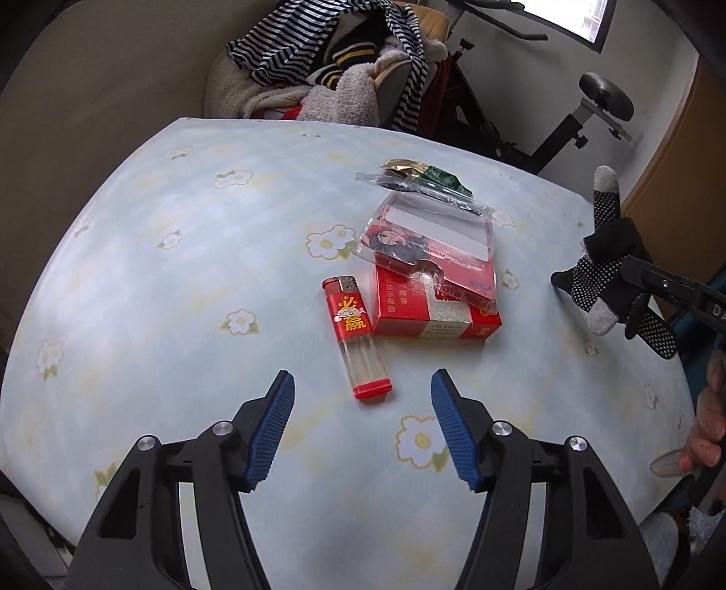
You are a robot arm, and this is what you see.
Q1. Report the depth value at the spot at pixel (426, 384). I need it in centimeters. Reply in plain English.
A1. The spot at pixel (426, 384) lies at roughly 16 cm from the camera.

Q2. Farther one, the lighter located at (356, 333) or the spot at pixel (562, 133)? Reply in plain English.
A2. Between the lighter located at (356, 333) and the spot at pixel (562, 133), the greater distance from the camera belongs to the spot at pixel (562, 133).

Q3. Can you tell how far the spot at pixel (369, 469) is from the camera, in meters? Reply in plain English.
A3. In camera coordinates, the spot at pixel (369, 469) has a depth of 0.13 m.

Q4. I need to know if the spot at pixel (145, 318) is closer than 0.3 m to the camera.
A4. Yes.

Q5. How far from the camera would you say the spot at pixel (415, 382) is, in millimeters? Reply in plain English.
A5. The spot at pixel (415, 382) appears at a camera distance of 164 mm.

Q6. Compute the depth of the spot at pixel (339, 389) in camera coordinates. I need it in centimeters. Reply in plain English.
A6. The spot at pixel (339, 389) lies at roughly 16 cm from the camera.

